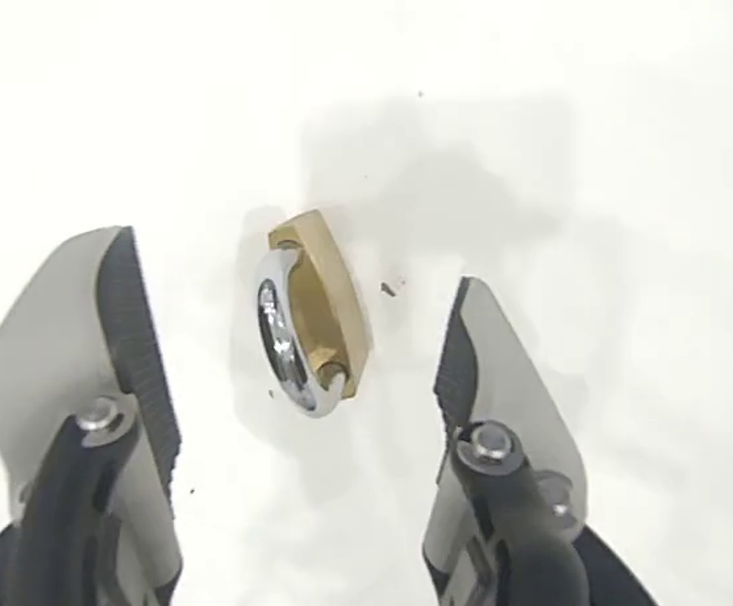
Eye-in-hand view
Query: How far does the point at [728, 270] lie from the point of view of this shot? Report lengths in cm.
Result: Roughly 17.3 centimetres.
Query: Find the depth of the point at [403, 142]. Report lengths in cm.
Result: The depth is 17.3 centimetres.
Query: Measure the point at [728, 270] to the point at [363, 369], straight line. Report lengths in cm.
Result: Close to 10.2 centimetres.
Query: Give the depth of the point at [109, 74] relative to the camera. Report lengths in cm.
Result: 17.6 centimetres from the camera.
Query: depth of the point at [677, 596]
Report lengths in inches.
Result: That's 7.8 inches.
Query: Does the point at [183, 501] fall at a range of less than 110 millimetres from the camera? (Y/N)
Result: N
